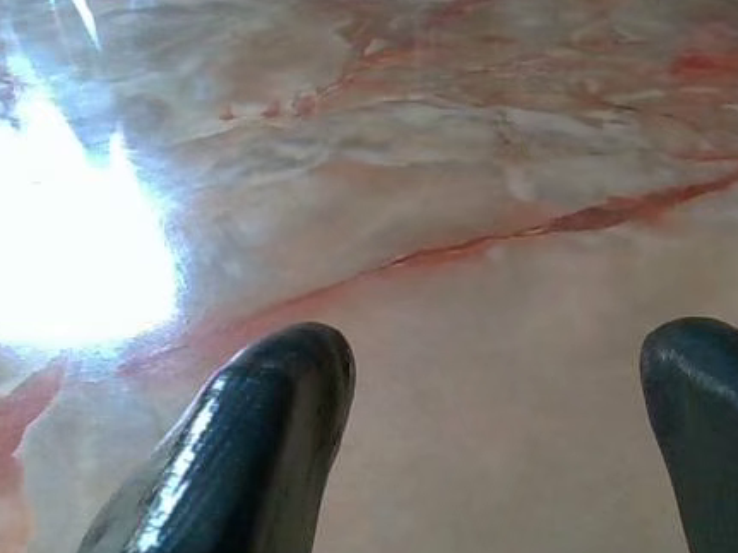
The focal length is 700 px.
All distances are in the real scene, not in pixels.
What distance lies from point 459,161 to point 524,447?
0.518 ft

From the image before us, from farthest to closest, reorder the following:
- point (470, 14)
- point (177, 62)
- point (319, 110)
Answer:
point (470, 14), point (177, 62), point (319, 110)

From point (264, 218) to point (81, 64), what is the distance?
0.219 metres

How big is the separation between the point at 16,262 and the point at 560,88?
27.3 cm

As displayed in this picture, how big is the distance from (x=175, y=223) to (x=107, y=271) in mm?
34

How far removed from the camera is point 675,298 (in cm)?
22.4

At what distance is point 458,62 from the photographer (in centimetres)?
40.0

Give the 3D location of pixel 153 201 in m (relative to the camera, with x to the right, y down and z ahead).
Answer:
(-0.089, -0.031, 0.293)

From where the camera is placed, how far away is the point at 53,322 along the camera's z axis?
0.235 meters

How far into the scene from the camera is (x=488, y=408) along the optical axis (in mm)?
193

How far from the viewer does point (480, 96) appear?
0.360 m

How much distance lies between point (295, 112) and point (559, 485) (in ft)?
0.802

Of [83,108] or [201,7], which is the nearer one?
[83,108]

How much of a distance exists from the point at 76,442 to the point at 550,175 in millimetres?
206

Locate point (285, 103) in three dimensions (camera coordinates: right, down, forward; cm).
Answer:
(-4.3, -9.0, 36.2)

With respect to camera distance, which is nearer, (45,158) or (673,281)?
(673,281)

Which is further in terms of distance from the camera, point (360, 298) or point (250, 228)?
point (250, 228)

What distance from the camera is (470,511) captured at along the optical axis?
0.167 m

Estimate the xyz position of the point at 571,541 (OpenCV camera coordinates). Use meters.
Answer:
(0.048, 0.064, 0.159)

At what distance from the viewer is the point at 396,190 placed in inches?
11.35

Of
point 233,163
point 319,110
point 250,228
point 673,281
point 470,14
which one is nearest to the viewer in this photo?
point 673,281

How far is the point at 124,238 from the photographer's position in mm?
272

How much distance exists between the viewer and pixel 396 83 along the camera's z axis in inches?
14.90
